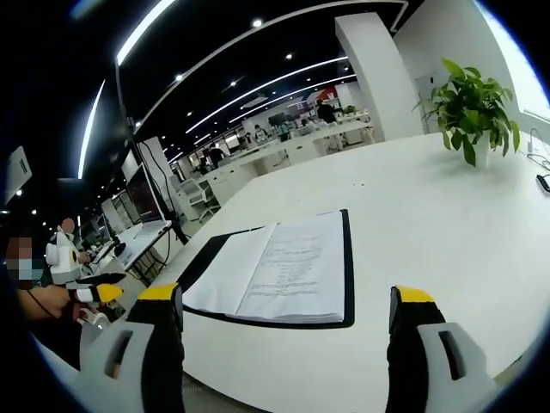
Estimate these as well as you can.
Is distance camera to the surface at (406, 174) smaller than 250 millimeters? Return a boolean.
Answer:
false
For my depth test, please say which of the surface at (304, 293) and the surface at (435, 205) is the farther object.
Answer:
the surface at (435, 205)
What's the as-the-crow-flies distance from the surface at (435, 205) to the surface at (325, 167)?
Answer:
approximately 617 millimeters
Camera distance of the surface at (156, 210)?
Answer:
approximately 559 millimeters
is the surface at (229, 226) closer than 340 millimeters to the camera
Return a boolean.
Answer:
false
